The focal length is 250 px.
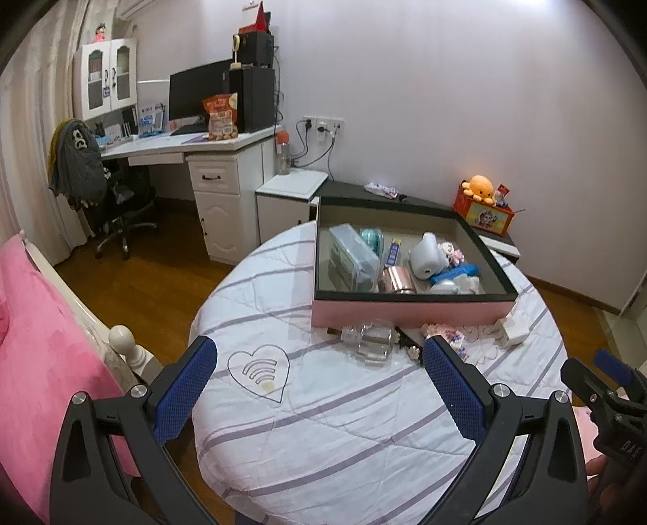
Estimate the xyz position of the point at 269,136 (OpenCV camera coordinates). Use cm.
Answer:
(-26.7, -71.6, 122.6)

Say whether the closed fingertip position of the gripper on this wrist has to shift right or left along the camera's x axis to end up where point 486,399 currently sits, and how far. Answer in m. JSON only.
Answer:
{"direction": "right", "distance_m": 0.055}

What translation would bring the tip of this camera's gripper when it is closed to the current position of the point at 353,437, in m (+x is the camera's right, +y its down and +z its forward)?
(0.032, 0.120, 0.053)

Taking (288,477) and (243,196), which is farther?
(243,196)

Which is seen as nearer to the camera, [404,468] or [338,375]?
[404,468]

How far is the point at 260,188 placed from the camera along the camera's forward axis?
1.26 m

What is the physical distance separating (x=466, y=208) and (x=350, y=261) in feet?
3.86

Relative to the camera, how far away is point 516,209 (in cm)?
120.1

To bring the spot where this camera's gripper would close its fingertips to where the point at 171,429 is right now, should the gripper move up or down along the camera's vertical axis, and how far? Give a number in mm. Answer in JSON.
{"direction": "down", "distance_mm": 21}

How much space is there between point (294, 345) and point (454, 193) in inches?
56.96

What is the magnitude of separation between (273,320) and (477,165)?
57.68 inches

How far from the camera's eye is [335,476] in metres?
0.15

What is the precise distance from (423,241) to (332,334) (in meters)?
0.19

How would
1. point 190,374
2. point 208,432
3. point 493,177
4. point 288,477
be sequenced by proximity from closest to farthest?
1. point 190,374
2. point 288,477
3. point 208,432
4. point 493,177

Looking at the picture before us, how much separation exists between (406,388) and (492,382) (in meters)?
0.12

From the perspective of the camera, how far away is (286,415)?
0.20m

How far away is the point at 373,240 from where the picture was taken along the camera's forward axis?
1.133 feet

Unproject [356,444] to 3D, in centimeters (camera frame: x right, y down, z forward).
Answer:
(3.5, 15.9, 17.9)

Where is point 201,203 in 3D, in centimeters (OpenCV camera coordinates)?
(-61.0, -32.8, 118.5)

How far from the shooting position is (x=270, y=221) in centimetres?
134.4

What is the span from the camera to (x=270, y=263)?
363 millimetres

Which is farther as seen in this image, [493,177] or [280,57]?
[493,177]

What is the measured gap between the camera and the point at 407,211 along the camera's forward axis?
1.434 ft

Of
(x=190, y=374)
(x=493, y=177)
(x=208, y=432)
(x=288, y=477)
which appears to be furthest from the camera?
(x=493, y=177)

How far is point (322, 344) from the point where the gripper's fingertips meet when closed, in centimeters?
14.4

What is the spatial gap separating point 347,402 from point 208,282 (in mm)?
1266

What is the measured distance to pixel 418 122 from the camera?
112.7cm
